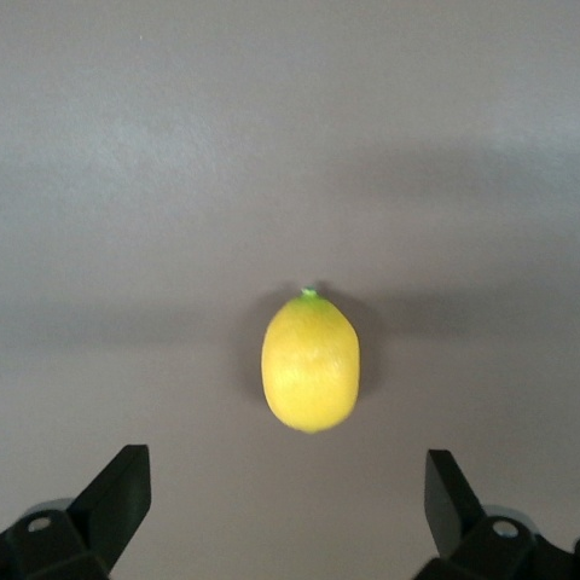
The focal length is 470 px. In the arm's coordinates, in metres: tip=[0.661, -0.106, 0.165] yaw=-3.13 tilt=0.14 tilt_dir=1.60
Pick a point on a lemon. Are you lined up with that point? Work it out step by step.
Lemon: pixel (311, 364)
Going straight down, the gripper lands at: (299, 357)
Offset right in the image ≈ 0.007 m
Offset up in the image ≈ -0.004 m
Image right, in the arm's axes = (cos(yaw), sin(yaw)) = (cos(-3.13), sin(-3.13)) = (-1.000, -0.012)
Image up, in the arm's axes = (-sin(yaw), cos(yaw)) = (0.012, -1.000)
Move = offset right * image right + offset up * image up = 0.007 * (-1.000, -0.012) + (-0.004) * (0.012, -1.000) = (-0.007, 0.004) m
New position = tip + move = (0.661, -0.106) + (-0.007, 0.004) = (0.654, -0.102) m
Length of the move = sqrt((-0.007)^2 + 0.004^2) = 0.008 m
Lined up (within 0.02 m)? 0.008 < 0.02, so yes
